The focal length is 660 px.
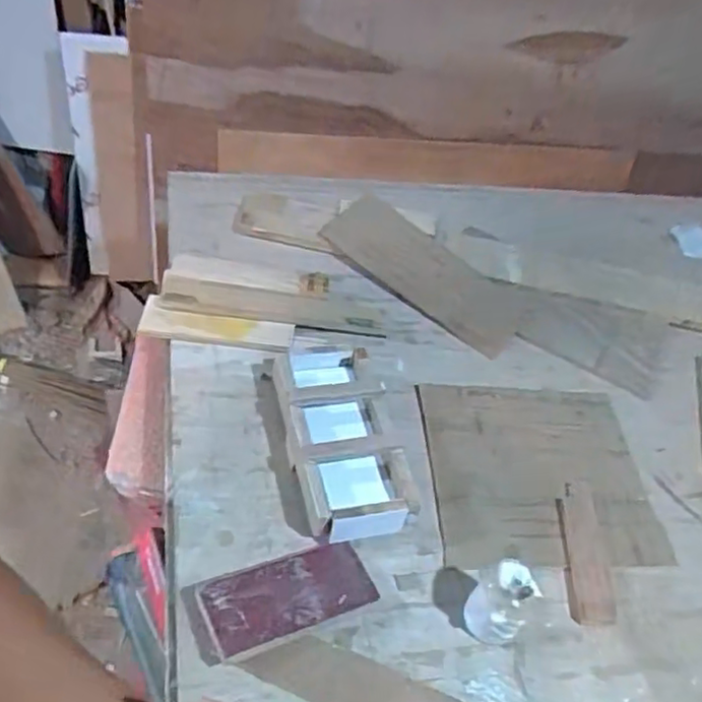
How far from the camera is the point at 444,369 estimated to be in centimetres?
102.8

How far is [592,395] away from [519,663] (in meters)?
0.467

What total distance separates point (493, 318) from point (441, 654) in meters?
0.563

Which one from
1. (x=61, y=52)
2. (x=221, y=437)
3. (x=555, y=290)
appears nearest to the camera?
(x=221, y=437)

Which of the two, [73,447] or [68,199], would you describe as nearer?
[73,447]

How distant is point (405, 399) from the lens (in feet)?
3.248

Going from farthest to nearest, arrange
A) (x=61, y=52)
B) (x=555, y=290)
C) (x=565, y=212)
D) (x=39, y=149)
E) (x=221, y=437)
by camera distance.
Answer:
(x=39, y=149) → (x=61, y=52) → (x=565, y=212) → (x=555, y=290) → (x=221, y=437)

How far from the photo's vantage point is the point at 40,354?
5.954 feet

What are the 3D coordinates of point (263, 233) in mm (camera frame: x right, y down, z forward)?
(-152, -201, 1170)

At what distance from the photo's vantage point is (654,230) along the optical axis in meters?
1.321

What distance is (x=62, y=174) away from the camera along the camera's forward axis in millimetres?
1835

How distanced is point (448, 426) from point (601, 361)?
1.087ft

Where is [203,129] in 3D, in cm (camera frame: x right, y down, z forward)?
(-35.4, -52.5, 163.8)

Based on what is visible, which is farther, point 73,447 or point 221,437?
point 73,447

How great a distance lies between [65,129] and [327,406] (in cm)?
123.3

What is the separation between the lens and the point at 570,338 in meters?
1.112

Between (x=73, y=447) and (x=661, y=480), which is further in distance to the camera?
(x=73, y=447)

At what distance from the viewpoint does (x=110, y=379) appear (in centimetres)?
176.7

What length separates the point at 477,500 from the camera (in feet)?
2.850

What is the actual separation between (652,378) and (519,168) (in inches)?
37.31

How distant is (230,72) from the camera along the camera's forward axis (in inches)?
60.62

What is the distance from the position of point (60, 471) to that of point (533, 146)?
4.941 ft

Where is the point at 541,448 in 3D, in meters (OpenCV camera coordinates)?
(0.273, 0.141, 0.938)
